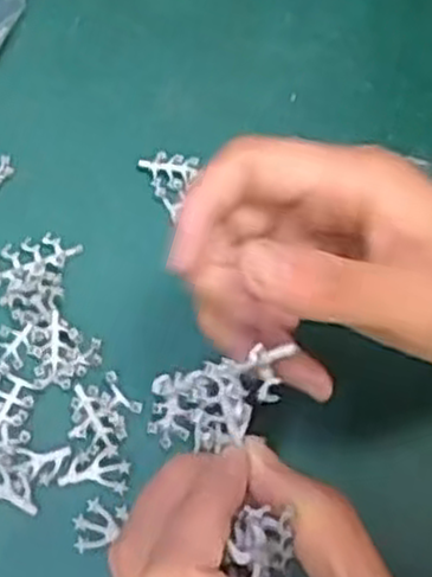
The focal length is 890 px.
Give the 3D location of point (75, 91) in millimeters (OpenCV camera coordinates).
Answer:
(-66, -92, 408)

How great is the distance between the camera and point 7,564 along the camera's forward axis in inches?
12.68

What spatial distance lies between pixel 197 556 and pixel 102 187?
8.60 inches

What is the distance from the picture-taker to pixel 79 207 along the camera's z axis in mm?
383

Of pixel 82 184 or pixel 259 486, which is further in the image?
pixel 82 184

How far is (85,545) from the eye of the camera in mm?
324

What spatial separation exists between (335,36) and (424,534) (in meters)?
0.23

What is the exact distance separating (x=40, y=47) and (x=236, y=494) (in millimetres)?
276

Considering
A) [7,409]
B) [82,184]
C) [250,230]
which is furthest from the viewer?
[82,184]

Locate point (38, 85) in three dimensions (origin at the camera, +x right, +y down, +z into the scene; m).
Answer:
(-0.084, -0.095, 0.409)

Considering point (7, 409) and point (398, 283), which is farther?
point (7, 409)

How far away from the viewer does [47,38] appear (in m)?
0.42

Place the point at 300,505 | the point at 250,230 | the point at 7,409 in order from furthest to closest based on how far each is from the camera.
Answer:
the point at 7,409, the point at 250,230, the point at 300,505

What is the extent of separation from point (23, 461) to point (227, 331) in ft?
0.37

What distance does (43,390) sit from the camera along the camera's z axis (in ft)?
1.13

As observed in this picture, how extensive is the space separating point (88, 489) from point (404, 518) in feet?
0.39

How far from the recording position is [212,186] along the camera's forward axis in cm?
24.9

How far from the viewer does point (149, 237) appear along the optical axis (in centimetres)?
37.9

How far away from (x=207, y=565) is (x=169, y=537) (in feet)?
0.04

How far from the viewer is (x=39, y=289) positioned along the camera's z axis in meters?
0.36

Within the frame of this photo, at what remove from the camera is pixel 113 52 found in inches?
16.44

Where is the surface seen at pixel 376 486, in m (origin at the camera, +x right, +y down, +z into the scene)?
(0.060, 0.074, 0.348)
